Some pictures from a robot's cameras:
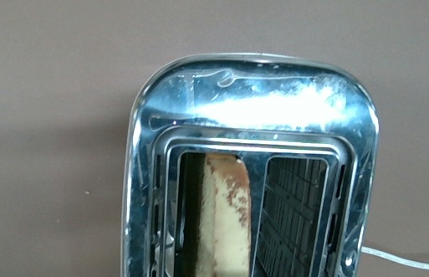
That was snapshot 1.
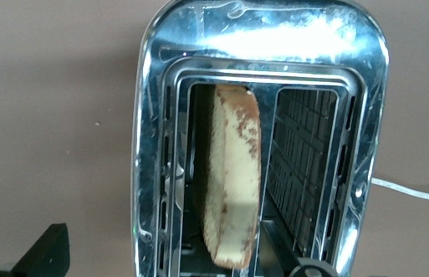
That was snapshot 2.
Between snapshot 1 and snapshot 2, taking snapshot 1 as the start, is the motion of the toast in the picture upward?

yes

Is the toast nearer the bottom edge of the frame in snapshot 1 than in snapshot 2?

yes

